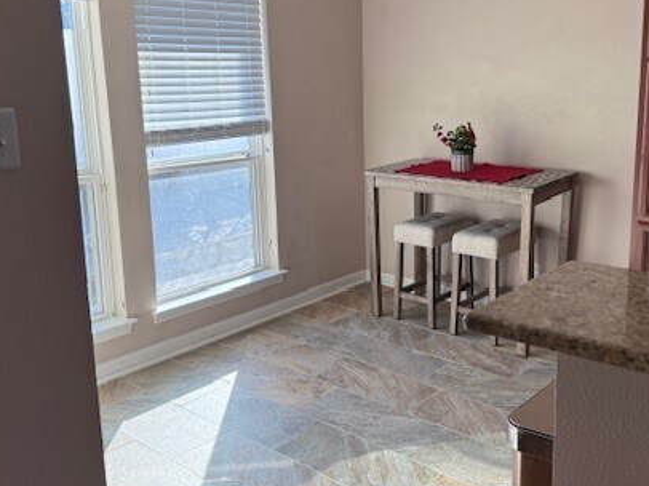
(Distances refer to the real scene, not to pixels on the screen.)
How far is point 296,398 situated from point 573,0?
243cm

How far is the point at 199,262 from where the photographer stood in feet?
12.8

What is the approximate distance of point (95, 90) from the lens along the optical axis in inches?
127

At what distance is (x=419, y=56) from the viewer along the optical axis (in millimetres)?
4254

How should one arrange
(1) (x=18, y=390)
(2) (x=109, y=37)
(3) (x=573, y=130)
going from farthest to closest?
(3) (x=573, y=130) → (2) (x=109, y=37) → (1) (x=18, y=390)

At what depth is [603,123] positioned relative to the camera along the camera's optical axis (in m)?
3.63

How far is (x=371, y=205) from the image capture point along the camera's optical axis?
162 inches

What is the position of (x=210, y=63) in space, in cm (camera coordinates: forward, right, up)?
(366, -59, 93)

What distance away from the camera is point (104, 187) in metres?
3.35

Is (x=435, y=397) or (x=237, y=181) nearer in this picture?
(x=435, y=397)

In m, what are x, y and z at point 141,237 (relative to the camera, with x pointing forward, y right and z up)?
(3.50, -0.89, 0.03)

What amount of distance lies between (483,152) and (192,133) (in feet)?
5.52

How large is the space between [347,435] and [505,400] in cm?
75

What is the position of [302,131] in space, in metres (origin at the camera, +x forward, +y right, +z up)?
(4.20, -0.13, 0.66)

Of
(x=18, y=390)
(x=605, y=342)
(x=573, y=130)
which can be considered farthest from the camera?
(x=573, y=130)

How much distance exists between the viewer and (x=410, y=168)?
13.3ft

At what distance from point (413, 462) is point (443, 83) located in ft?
7.72

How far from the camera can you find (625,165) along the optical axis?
3.60 meters

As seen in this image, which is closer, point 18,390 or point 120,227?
point 18,390

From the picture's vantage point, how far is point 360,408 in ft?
10.2

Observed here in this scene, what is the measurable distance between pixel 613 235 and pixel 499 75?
1077 millimetres

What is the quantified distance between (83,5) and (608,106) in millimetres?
2582

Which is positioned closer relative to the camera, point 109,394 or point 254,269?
point 109,394
